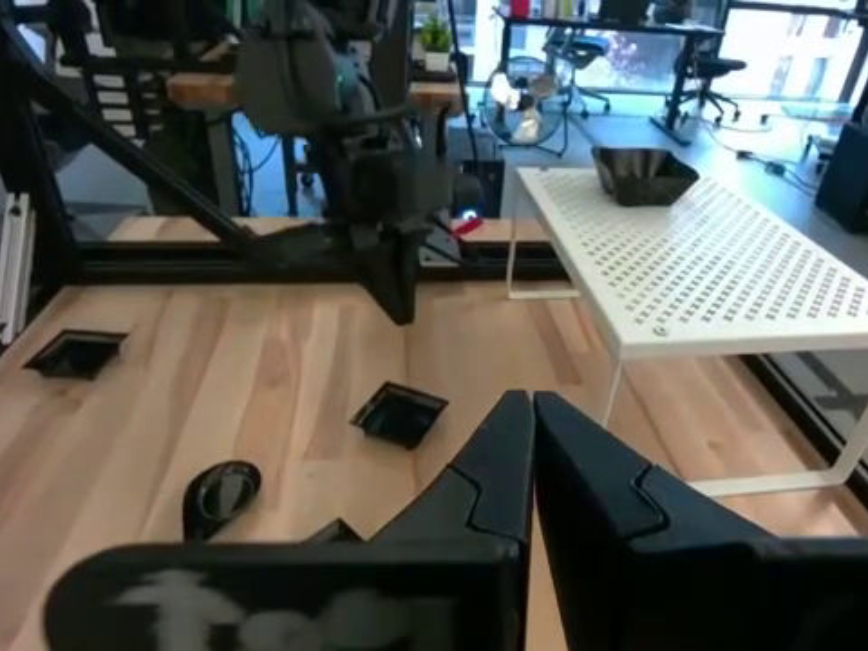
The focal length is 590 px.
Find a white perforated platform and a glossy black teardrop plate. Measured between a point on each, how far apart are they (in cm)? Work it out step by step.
White perforated platform: at (702, 279), depth ≈ 43.2 cm
Glossy black teardrop plate: at (221, 494), depth ≈ 41.5 cm
Gap in the image plane ≈ 38.0 cm
Depth gap = 43.2 - 41.5 = 1.7 cm
Straight-line distance = √(gap in the image plane² + depth gap²) = √(38.0² + 1.7²) = 38.0 cm
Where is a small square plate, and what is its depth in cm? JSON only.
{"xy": [80, 351], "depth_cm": 54.0}
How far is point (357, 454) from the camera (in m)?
0.470
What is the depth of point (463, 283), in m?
0.717
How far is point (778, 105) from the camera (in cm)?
464.8
